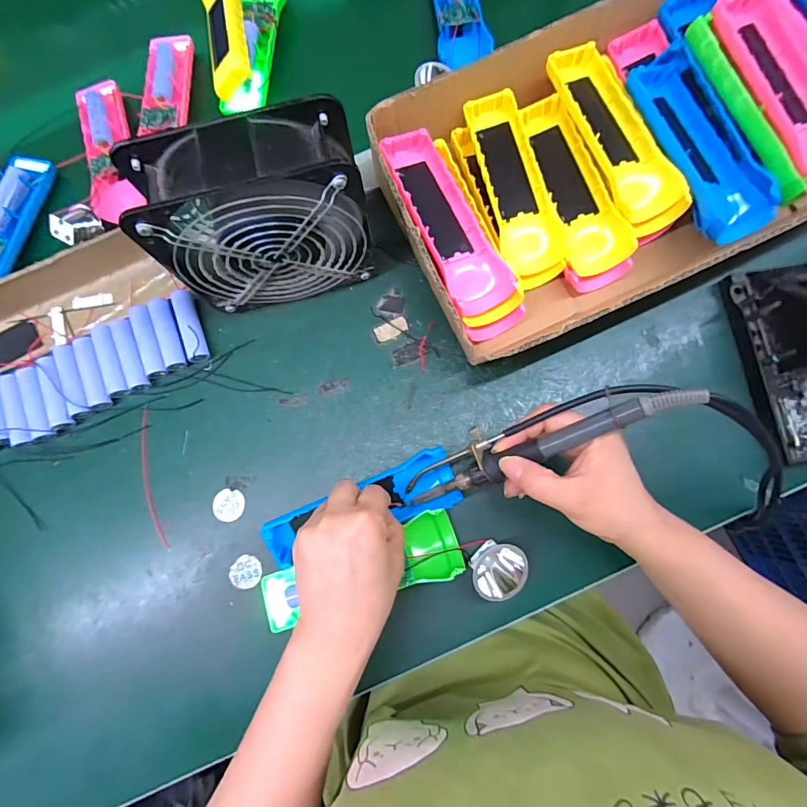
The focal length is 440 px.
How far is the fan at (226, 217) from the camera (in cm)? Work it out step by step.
Edges: (121, 229), (359, 171)
True size ≈ 18.6 cm
Size in the image = √((359 - 121)² + (229 - 171)²) = 245 px
Depth = focal length × true size / size in the image = 440 × 18.6 / 245 = 33.4 cm
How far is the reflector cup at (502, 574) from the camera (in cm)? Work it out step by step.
Edges: (493, 540), (493, 602)
True size ≈ 4.7 cm
Size in the image = 602 - 540 = 62 px
Depth = focal length × true size / size in the image = 440 × 4.7 / 62 = 33.4 cm
